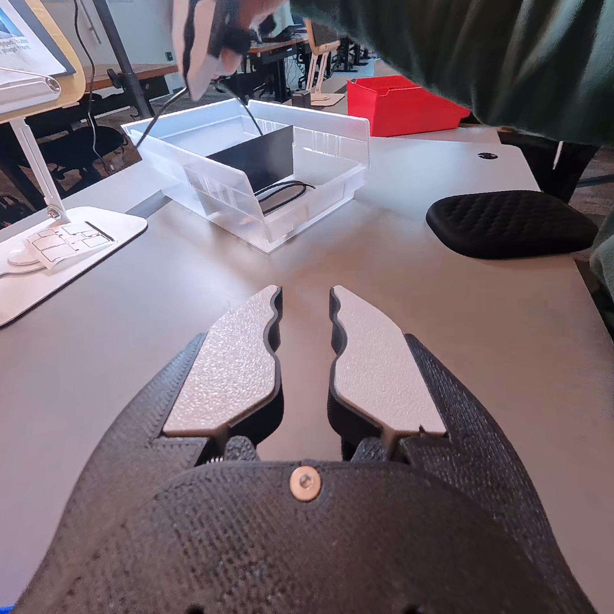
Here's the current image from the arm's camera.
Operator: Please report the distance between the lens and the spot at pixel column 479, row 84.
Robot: 25.1 cm.
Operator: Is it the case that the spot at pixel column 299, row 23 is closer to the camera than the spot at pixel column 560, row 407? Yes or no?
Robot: No.
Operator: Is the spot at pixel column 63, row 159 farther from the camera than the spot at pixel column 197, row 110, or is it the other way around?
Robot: The spot at pixel column 63, row 159.
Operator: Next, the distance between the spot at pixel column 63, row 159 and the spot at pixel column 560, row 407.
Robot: 246.7 cm.
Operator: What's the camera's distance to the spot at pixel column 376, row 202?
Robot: 40.1 cm.
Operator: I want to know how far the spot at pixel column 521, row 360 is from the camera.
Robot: 21.4 cm.
